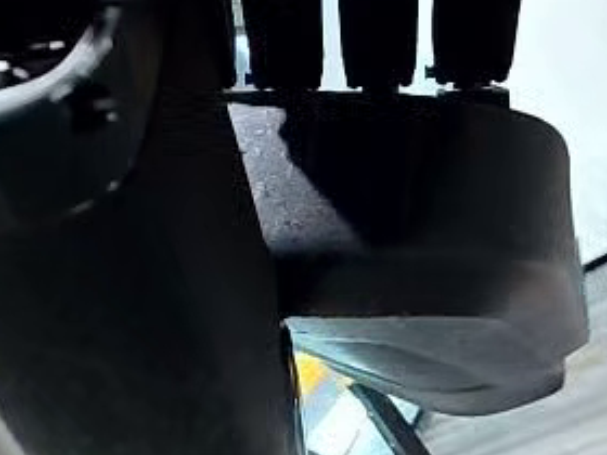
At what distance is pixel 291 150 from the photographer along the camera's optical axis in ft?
0.358

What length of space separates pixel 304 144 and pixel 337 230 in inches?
0.65

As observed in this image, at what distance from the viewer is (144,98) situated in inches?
2.36

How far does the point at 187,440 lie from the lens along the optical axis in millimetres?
82

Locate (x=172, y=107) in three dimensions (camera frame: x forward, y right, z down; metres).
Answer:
(0.063, -0.013, -0.012)

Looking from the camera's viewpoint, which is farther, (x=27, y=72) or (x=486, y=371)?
(x=486, y=371)

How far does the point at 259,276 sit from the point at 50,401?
0.027 metres

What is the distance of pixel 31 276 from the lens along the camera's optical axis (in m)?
0.067

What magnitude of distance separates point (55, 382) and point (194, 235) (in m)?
0.023

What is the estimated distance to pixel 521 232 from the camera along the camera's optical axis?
11.2 centimetres

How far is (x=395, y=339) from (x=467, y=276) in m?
0.017

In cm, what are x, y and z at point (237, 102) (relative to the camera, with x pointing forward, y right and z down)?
(11.5, -1.2, -2.2)

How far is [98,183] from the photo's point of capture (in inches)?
2.43

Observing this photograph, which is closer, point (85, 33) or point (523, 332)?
point (85, 33)

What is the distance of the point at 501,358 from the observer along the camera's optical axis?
131mm

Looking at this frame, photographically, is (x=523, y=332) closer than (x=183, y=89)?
No

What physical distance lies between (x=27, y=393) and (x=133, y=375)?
0.013 meters

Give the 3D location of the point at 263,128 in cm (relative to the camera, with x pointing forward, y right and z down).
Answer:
(11.1, -0.7, -1.7)

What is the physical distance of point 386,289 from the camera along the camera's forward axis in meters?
0.102

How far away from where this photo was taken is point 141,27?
6.0 centimetres
